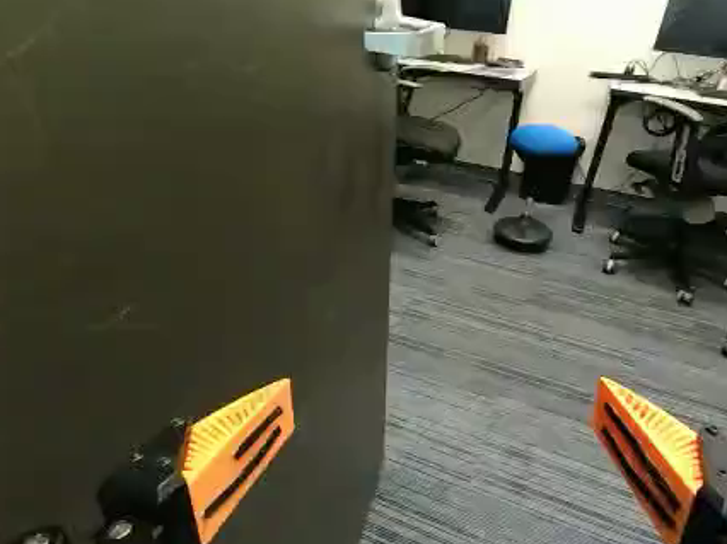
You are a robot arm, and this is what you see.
**Question:** Please identify which of the spot at (487, 464) and the spot at (470, 243) is nearest the camera.
**Answer:** The spot at (487, 464)

**Question:** Pick the farther one: the black chair @ (724, 142) or the spot at (485, 48).
**Answer:** The spot at (485, 48)

**Question:** Tell me the distance from the viewpoint to the silver lever handle @ (401, 36). [m]
**Answer:** ~0.40 m

**Question:** Can you tell how far the blue-topped stool @ (546, 142) is from the camera (m)?
**Answer:** ~1.74 m

**Question:** Say which is nearer to the lens: the spot at (644, 140) or the spot at (709, 350).
**Answer:** The spot at (709, 350)

**Question:** How far is the blue-topped stool @ (546, 142) from the black chair @ (724, 142) (m)?
**Answer:** ~0.69 m

**Question:** Camera-to-spot at (436, 198) range (m)?
**Answer:** ~2.66 m

